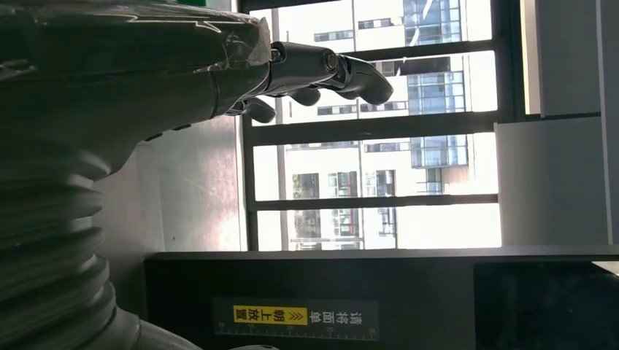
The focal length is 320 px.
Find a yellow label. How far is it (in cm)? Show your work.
Position in the image: (267, 315)
Edges: (233, 314), (306, 316)
Size in the image = √((306 − 233)² + (316 − 314)²) = 73 px
Real size ≈ 8.4 cm
Depth = focal length × real size / size in the image = 320 × 8.4 / 73 = 36.8 cm
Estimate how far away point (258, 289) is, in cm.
35.4
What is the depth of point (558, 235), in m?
1.545
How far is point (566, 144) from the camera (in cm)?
155.8
